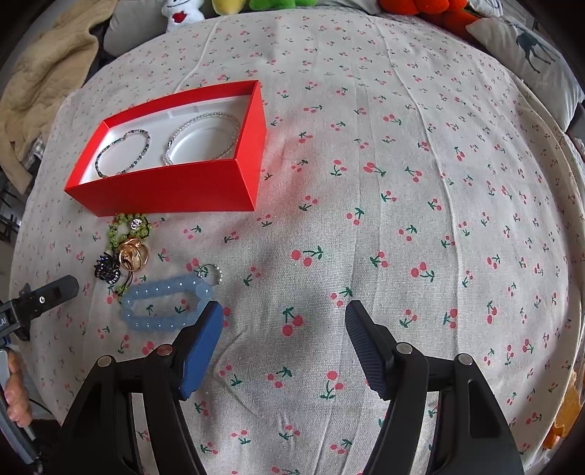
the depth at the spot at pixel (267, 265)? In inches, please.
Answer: 5.6
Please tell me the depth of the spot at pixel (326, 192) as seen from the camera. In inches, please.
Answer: 6.1
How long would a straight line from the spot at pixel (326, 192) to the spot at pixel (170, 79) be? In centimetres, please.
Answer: 32.4
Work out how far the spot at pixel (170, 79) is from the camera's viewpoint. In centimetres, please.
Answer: 24.6
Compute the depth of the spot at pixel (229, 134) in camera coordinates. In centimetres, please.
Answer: 14.9
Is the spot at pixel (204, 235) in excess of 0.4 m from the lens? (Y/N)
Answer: N
